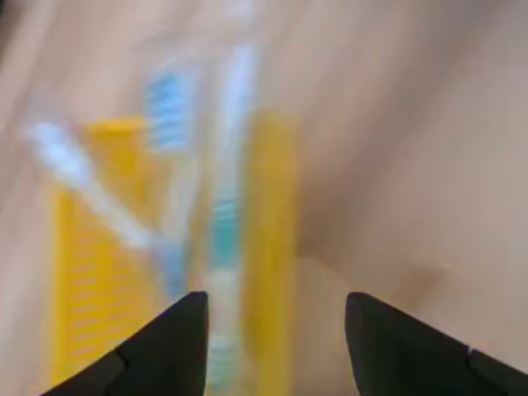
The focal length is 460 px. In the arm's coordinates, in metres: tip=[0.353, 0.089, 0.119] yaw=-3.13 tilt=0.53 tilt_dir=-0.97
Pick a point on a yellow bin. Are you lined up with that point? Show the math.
Yellow bin: at (86, 274)
Where the gripper would land: (339, 296)
Offset right in the image: about -0.115 m
Offset up in the image: about 0.011 m
Image right, in the arm's axes = (cos(yaw), sin(yaw)) = (cos(-3.13), sin(-3.13)) = (-1.000, -0.012)
Image up, in the arm's axes = (-sin(yaw), cos(yaw)) = (0.012, -1.000)
Move = offset right * image right + offset up * image up = -0.115 * (-1.000, -0.012) + 0.011 * (0.012, -1.000) = (0.115, -0.010) m
New position = tip + move = (0.353, 0.089) + (0.115, -0.010) = (0.468, 0.079) m
Distance to move = sqrt(0.115^2 + (-0.010)^2) = 0.115 m
Lined up (within 0.02 m)? 0.115 >= 0.02, so no
